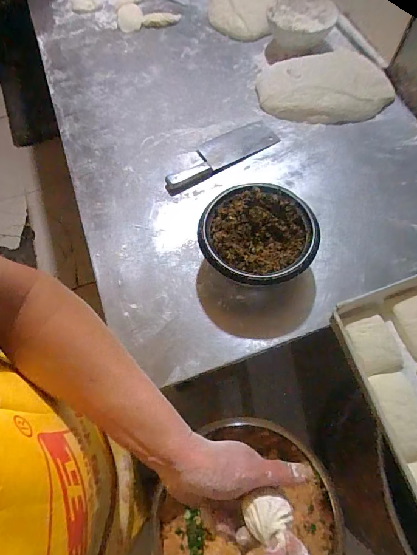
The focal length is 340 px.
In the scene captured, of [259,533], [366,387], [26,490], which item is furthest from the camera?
[366,387]

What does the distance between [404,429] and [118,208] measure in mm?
615

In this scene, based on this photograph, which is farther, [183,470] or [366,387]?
[366,387]

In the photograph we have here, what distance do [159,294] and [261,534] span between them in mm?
393

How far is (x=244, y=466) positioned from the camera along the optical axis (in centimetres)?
30.5

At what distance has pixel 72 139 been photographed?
78.9 centimetres

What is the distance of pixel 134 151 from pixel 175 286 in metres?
0.350

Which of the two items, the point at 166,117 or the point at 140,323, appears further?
the point at 166,117

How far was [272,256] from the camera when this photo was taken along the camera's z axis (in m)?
0.570

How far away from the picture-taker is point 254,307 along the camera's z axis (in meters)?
0.601

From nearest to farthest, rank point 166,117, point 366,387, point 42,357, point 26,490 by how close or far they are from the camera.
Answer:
1. point 26,490
2. point 42,357
3. point 366,387
4. point 166,117

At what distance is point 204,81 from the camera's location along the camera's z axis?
82.9cm

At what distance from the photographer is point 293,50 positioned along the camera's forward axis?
763mm

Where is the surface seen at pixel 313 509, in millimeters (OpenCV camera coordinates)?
(216, 475, 703)

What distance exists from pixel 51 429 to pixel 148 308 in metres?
0.299

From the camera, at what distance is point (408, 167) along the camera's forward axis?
711mm

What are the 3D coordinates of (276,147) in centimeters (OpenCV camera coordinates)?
(14.6, -27.8, 73.3)

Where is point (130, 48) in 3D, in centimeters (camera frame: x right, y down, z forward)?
(-20.0, -58.9, 88.1)

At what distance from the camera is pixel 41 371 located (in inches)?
13.20

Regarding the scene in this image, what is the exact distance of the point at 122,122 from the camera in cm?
79.8

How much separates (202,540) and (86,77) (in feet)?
3.490

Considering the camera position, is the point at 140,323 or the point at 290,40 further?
the point at 290,40

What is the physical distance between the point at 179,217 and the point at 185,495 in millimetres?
488
